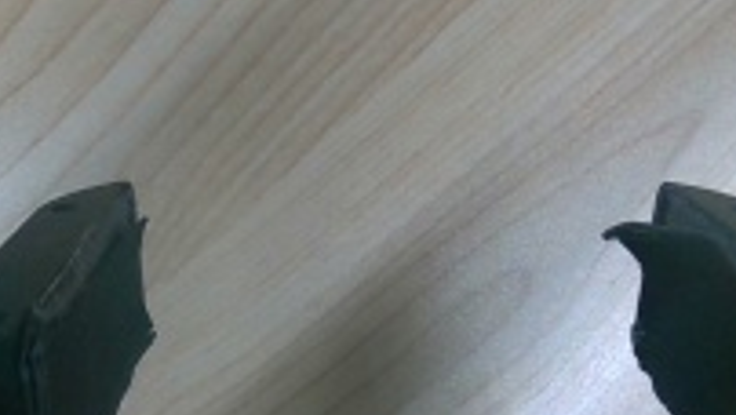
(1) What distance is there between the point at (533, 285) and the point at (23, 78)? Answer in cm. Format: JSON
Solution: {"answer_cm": 11.1}
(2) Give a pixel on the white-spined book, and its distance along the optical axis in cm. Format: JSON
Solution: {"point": null, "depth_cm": null}
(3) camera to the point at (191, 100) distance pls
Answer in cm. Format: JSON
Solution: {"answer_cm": 16.1}
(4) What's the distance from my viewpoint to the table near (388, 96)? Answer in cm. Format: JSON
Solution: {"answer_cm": 16.4}
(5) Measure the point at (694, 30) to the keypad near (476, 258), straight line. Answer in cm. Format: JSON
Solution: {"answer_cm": null}
